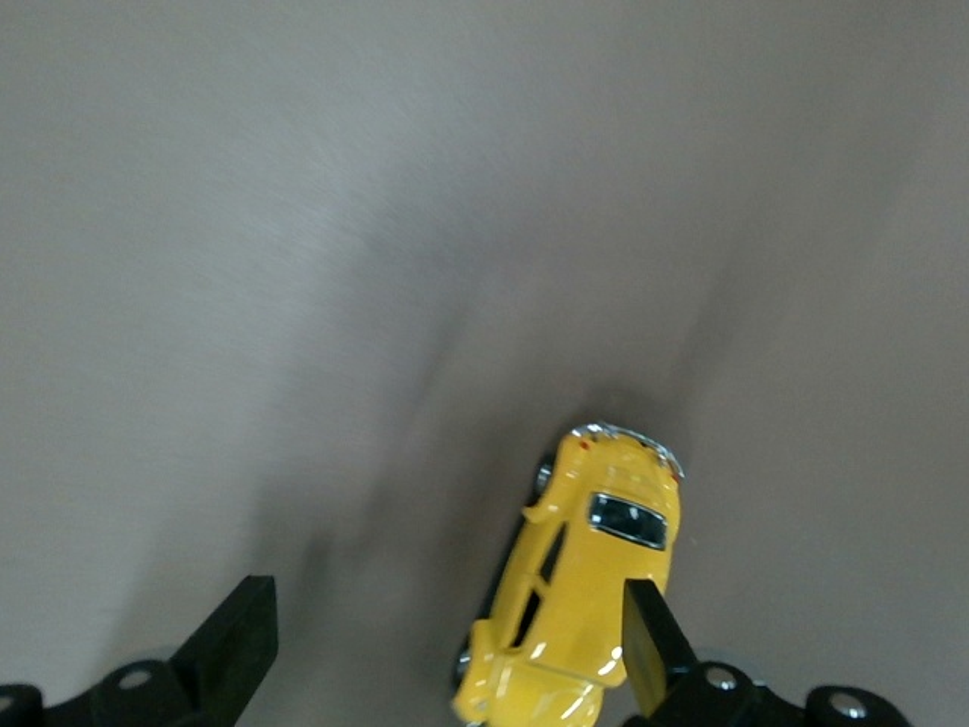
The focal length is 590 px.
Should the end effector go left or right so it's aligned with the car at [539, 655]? right
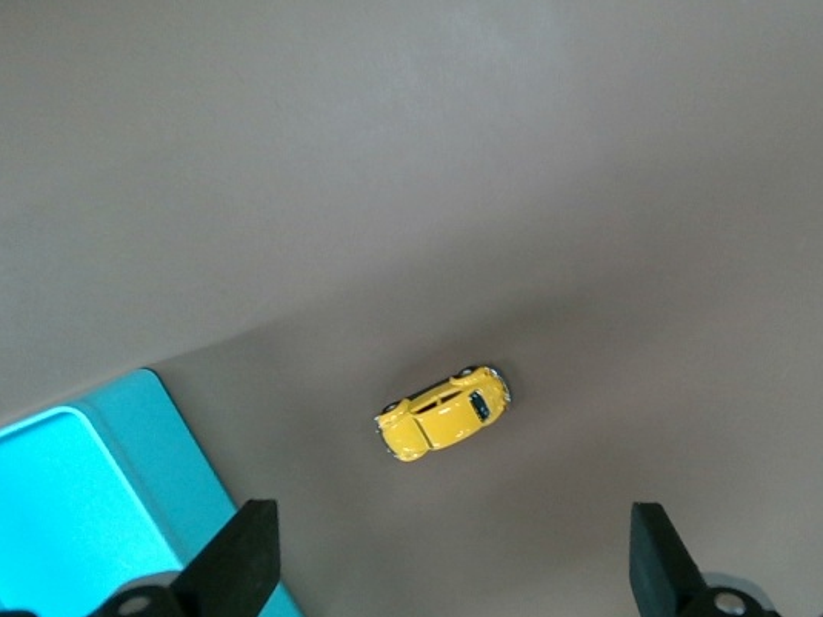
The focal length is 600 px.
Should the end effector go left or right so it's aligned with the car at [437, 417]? left
